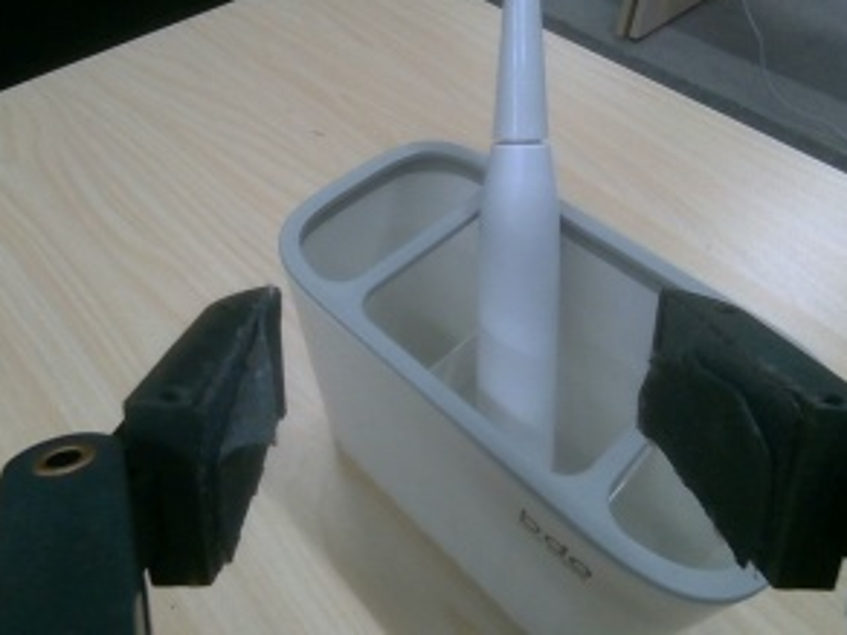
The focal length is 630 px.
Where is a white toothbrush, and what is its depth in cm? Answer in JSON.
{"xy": [514, 250], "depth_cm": 17.5}
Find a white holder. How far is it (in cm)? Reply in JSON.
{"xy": [419, 418], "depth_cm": 15.8}
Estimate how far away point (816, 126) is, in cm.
143.3
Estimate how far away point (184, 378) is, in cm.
7.2
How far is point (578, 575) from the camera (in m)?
0.14
